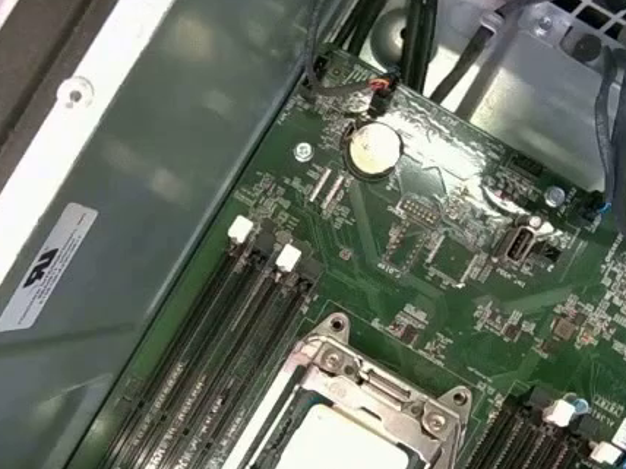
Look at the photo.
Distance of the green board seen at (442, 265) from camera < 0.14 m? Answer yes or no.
No.

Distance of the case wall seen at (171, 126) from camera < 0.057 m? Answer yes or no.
No.

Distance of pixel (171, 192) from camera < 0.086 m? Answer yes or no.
No.

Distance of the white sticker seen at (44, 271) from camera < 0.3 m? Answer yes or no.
Yes.

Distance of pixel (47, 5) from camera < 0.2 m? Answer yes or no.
Yes.

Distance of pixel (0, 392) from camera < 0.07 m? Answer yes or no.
No.

